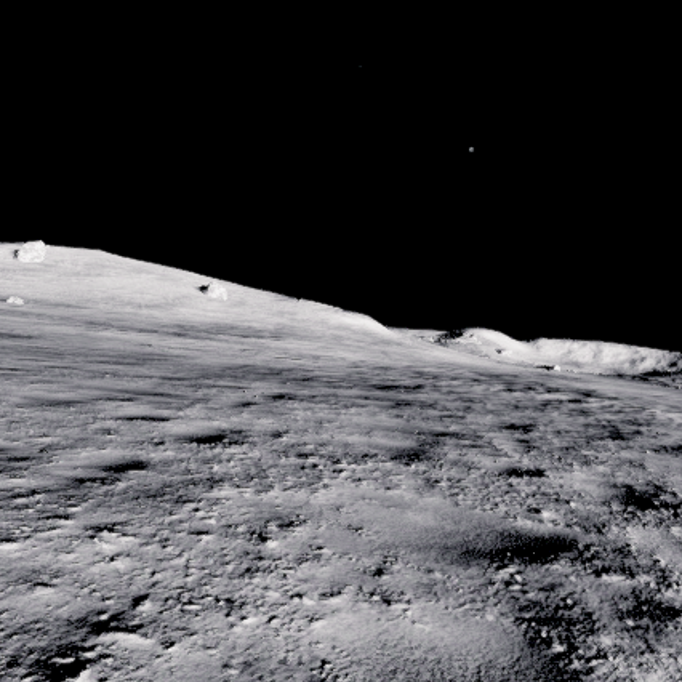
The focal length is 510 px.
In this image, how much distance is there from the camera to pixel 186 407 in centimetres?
688

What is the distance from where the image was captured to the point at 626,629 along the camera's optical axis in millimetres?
2488

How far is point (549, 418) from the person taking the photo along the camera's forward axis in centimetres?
1160

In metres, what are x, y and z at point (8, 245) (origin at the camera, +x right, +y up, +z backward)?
(-48.30, 13.87, -71.58)

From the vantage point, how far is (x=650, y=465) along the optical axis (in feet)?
23.6

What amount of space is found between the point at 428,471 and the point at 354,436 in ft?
4.90

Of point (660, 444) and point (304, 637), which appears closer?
point (304, 637)

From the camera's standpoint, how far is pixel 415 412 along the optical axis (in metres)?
9.65

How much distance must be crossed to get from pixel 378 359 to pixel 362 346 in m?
17.5

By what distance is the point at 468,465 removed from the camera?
5640mm

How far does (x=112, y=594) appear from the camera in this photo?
212cm

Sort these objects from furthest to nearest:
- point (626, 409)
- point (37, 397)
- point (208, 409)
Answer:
point (626, 409) → point (208, 409) → point (37, 397)

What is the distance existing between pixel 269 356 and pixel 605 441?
15.7 m

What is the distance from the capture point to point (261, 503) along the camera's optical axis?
3.48 m

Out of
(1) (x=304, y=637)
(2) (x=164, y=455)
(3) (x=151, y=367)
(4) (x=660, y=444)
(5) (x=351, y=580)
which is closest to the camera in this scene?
(1) (x=304, y=637)

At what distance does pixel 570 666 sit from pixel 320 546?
126cm

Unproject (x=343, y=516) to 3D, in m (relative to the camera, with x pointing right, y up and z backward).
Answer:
(0.01, -1.12, -3.47)

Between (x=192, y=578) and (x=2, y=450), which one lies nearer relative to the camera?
(x=192, y=578)

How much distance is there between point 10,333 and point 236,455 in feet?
50.4

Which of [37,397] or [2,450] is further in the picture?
[37,397]

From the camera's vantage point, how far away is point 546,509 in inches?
170

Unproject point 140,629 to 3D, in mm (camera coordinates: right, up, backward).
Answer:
(-719, -1016, -1921)

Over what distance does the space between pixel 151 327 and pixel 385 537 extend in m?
32.8
